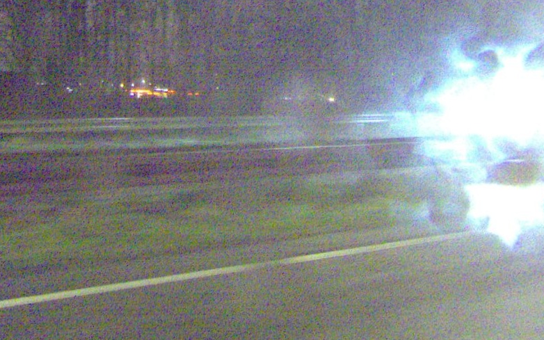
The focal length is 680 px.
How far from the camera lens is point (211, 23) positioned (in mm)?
24412

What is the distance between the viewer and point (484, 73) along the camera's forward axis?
117 ft

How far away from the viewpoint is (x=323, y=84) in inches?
1059

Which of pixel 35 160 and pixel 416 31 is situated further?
pixel 416 31

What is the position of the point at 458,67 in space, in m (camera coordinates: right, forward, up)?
(9.47, 36.83, 5.12)

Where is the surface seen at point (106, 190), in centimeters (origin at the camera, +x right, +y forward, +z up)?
(-186, 761, -24)

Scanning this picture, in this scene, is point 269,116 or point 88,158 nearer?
point 88,158

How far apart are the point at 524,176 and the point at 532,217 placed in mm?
2394

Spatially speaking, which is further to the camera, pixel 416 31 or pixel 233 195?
pixel 416 31

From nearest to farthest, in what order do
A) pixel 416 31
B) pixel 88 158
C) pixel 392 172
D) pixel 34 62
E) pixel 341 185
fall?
1. pixel 88 158
2. pixel 341 185
3. pixel 392 172
4. pixel 34 62
5. pixel 416 31

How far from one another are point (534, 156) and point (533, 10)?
23535 mm

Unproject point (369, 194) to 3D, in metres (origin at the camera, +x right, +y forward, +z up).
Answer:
(1.08, 8.27, -0.25)

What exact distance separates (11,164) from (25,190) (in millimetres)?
270

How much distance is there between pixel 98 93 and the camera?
22.3 metres

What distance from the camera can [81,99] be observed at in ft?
71.4

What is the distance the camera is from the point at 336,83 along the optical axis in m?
27.7

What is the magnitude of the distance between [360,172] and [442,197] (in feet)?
3.21

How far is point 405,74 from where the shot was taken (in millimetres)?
29907

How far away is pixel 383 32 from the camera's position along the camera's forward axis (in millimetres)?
28588

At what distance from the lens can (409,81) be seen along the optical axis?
29.7 meters

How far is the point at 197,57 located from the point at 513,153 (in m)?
14.6

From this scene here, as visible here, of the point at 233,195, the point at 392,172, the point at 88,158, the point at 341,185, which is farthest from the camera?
the point at 392,172

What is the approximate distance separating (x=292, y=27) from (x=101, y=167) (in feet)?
104
